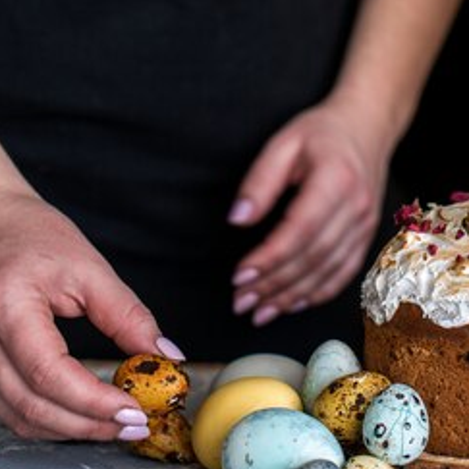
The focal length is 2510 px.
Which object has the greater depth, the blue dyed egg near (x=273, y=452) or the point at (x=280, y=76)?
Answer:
point at (x=280, y=76)
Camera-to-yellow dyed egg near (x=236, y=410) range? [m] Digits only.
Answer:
1.14
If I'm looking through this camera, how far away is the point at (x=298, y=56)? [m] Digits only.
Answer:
1.56
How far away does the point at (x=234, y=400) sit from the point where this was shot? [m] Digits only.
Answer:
1.14
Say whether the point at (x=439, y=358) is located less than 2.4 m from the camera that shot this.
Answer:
yes
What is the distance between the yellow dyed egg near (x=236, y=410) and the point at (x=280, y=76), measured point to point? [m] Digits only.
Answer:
0.44
